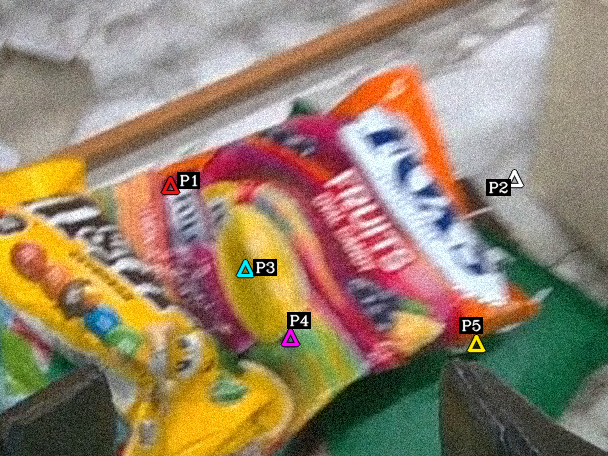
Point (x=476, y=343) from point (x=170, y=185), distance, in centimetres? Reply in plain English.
About 13.1cm.

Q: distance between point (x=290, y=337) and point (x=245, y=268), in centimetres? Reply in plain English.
approx 3.2cm

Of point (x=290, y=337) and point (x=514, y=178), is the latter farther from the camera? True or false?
True.

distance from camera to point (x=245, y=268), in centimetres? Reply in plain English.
I'd say 29.0cm.

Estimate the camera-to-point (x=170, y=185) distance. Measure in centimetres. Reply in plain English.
That's 31.5cm.

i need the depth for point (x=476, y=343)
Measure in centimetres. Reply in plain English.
Looks like 32.0cm.

